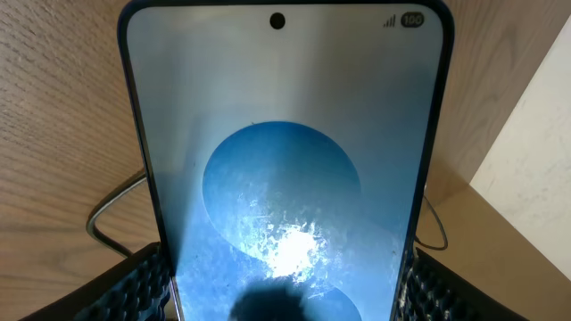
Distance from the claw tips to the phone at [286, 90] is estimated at 2.2 inches.
